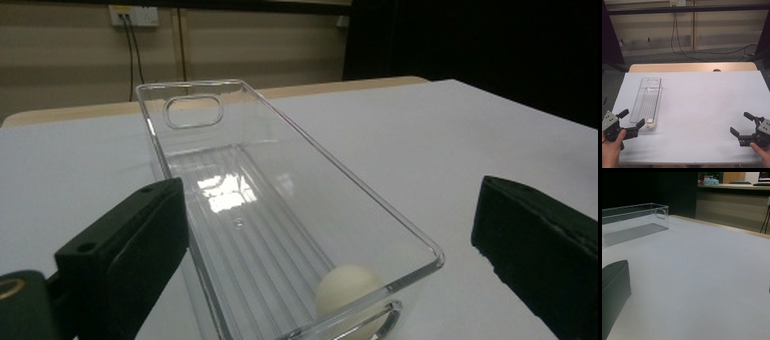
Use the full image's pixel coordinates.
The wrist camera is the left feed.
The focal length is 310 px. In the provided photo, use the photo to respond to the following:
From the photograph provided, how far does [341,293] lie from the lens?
0.493 feet

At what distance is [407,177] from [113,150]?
1.004ft

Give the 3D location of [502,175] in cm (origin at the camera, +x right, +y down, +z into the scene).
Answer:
(23.7, 0.5, 35.4)

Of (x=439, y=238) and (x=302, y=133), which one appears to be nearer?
(x=302, y=133)

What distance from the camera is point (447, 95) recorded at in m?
0.584

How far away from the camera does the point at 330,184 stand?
0.665 ft

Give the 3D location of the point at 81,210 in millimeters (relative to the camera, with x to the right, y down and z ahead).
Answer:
(-170, 31, 237)

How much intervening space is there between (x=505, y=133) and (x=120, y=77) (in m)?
1.424

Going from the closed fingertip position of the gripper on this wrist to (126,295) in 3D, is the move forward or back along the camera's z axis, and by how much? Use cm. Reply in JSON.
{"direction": "back", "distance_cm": 5.5}

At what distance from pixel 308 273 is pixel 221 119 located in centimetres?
19.0

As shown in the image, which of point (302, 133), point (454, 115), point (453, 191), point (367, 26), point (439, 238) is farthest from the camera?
point (367, 26)

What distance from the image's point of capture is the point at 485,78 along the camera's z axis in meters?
1.036

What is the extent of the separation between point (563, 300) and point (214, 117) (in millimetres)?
312

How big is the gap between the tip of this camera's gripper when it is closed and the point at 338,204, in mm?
90

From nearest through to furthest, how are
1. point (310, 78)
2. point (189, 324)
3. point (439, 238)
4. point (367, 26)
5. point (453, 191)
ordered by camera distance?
point (189, 324), point (439, 238), point (453, 191), point (367, 26), point (310, 78)

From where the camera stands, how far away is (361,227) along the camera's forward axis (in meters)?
0.183

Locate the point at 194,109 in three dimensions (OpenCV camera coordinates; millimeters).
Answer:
(-104, -60, 302)

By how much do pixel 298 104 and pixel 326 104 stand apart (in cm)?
4.6

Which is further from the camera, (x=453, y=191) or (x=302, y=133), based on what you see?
(x=453, y=191)

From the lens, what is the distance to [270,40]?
160.7 centimetres

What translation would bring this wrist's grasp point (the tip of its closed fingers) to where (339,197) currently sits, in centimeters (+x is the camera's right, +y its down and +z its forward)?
(1.6, 1.0, 8.3)

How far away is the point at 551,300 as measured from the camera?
0.064m

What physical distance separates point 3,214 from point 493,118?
62.3 cm

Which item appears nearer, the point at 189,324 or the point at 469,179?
the point at 189,324

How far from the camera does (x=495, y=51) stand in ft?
3.254

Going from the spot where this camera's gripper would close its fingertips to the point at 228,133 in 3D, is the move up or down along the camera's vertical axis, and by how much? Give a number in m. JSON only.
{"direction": "up", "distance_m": 0.047}

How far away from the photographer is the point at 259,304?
0.187 metres
